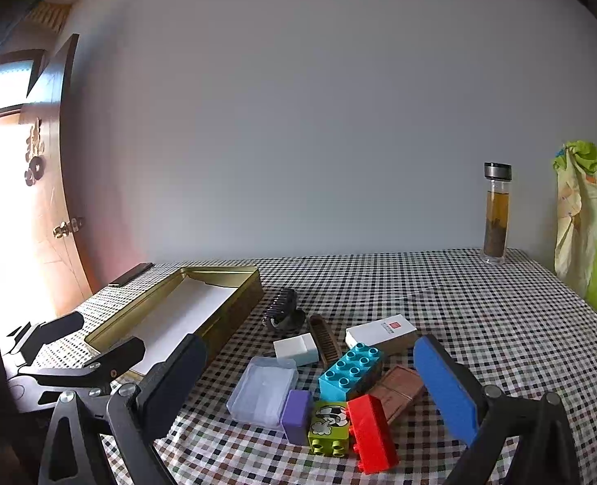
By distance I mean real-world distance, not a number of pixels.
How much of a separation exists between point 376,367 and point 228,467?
0.539 ft

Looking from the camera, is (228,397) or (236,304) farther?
(236,304)

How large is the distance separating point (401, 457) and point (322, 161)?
531mm

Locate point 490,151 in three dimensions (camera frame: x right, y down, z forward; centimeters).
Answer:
(43.5, -22.3, 42.4)

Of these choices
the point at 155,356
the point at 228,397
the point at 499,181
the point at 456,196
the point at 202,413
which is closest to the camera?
the point at 202,413

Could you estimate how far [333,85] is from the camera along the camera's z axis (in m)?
0.471

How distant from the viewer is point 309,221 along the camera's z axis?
0.578 metres

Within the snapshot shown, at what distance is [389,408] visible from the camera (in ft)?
0.544

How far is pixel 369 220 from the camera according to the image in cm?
54.6

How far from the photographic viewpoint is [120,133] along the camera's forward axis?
63.2cm

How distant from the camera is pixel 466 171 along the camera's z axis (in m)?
0.456

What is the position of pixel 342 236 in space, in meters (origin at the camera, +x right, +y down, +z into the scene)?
(0.102, -0.013, 0.571)

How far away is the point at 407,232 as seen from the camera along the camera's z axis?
53.1 centimetres

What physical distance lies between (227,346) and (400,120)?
1.753 feet

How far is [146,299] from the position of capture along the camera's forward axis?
386mm

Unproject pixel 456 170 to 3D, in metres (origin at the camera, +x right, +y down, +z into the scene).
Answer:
(0.346, -0.167, 0.462)

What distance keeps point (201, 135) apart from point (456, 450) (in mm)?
741

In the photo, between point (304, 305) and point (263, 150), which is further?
point (263, 150)

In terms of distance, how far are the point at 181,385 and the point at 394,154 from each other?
54.1 cm

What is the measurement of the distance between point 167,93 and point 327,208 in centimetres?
57.0

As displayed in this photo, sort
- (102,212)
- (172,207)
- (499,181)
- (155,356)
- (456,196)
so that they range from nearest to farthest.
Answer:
(155,356) < (499,181) < (456,196) < (172,207) < (102,212)

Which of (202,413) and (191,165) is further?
(191,165)

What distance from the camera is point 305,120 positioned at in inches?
20.08
